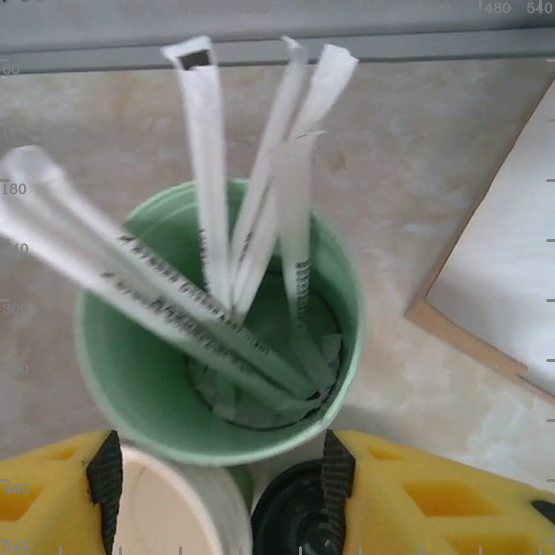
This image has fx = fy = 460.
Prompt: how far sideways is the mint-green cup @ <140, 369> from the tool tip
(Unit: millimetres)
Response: Should be 37 millimeters left.

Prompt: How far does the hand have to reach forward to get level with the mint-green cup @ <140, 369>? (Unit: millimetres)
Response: It's 106 millimeters.

